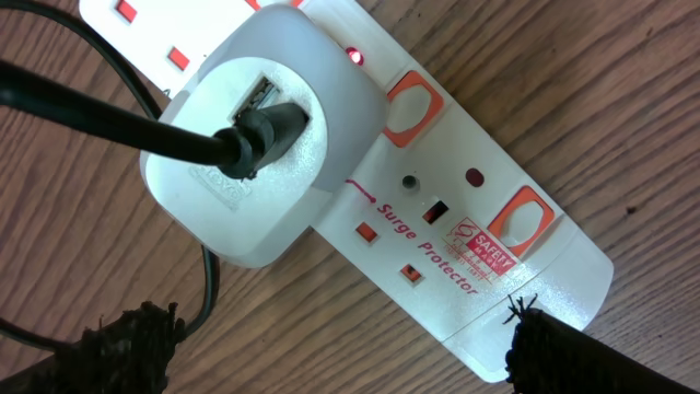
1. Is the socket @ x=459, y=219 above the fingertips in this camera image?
yes
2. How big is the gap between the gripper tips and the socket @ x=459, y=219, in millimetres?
52 mm
